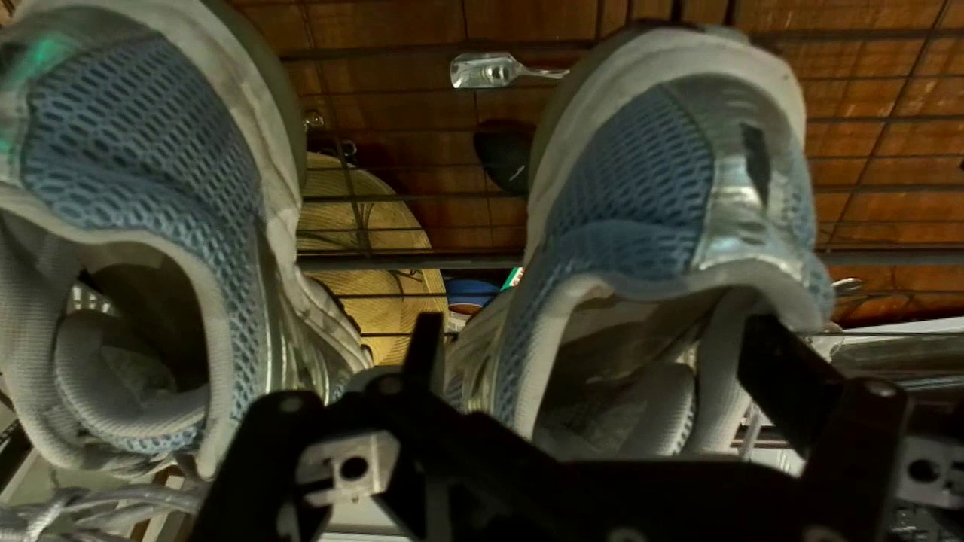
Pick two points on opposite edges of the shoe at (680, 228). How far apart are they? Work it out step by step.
Physical span ~ 12.6 cm
Opposite edges: (613, 407), (749, 45)
Span in the image = sqrt((749 - 613)**2 + (407 - 45)**2) = 387 px
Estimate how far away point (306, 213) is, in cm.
55.8
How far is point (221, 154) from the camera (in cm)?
15.7
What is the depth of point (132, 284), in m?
0.214
